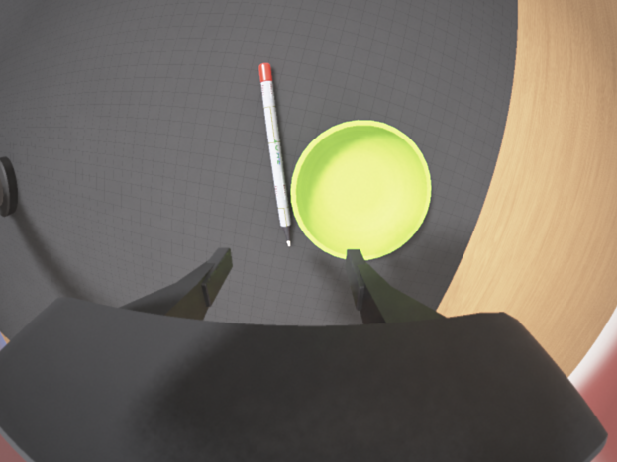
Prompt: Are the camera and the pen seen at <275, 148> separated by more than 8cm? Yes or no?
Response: yes

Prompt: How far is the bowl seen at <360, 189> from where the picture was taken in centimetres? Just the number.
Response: 19.6

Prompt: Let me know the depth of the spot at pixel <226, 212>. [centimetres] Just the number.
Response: 20.6

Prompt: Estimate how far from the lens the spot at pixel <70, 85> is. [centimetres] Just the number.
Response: 15.3

